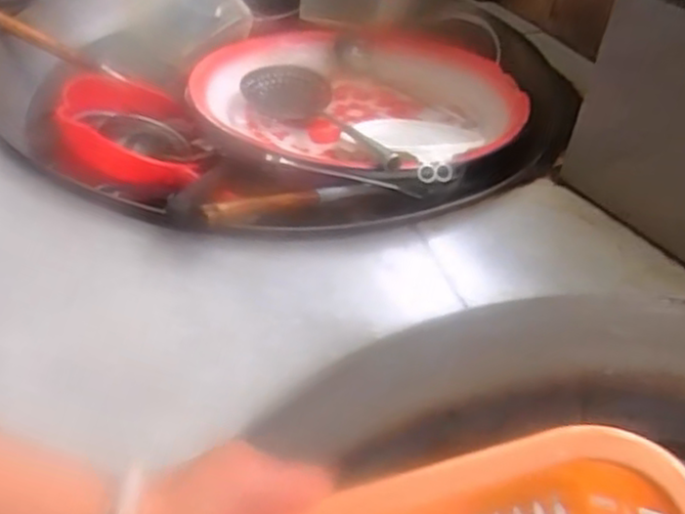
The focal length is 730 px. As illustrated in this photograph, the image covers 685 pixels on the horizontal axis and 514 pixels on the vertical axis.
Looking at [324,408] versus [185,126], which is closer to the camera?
[324,408]

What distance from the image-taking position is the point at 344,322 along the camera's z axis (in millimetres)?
634

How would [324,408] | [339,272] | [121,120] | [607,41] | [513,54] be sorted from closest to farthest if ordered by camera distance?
[324,408], [339,272], [607,41], [121,120], [513,54]

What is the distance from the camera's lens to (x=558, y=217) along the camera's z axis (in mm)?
796

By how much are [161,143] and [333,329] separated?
45.9 centimetres

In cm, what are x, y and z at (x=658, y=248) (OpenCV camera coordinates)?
(32.2, -0.8, 75.6)

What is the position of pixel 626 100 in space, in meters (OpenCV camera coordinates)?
(0.298, -0.165, 0.775)

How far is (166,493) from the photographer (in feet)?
1.054

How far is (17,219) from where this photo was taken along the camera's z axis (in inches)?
27.74

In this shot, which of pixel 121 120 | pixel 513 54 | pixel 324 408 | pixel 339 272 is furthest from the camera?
pixel 513 54

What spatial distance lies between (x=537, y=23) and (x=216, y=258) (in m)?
0.819

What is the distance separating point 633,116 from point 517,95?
291 millimetres

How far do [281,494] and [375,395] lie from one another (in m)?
0.286

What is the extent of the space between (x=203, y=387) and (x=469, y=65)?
2.404 feet

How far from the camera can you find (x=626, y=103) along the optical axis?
0.776 meters

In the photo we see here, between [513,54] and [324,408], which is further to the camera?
[513,54]

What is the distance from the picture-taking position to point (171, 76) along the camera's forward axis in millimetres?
1090

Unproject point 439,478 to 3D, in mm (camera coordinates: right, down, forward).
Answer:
(46, 105, 348)

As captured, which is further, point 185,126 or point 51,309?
point 185,126

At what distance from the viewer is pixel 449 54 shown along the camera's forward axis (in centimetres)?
118.1

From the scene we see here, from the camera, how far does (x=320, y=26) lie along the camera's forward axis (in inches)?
46.87

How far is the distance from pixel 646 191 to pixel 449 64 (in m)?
0.479

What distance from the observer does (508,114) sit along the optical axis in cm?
101.4
